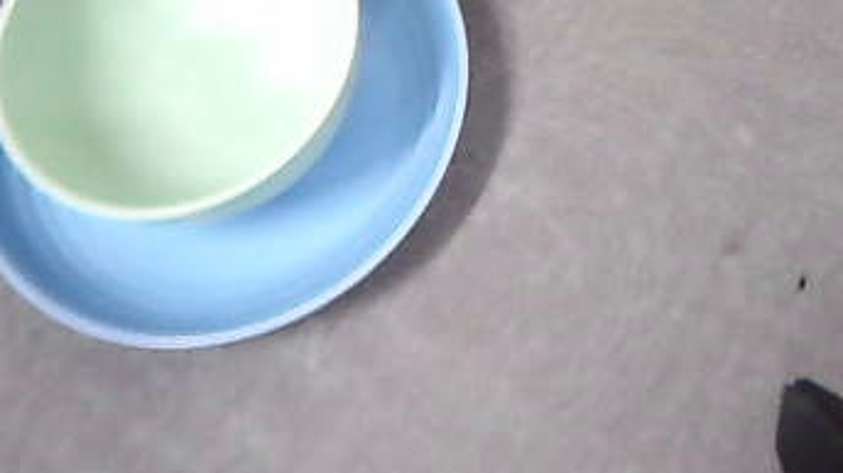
> Does dragging the pale green bowl at x=175, y=40 rightward take it away from the middle of the image?
no
> If the blue plate at x=197, y=280 gets towed away from the middle of the image, which side goes first, left or right?
left
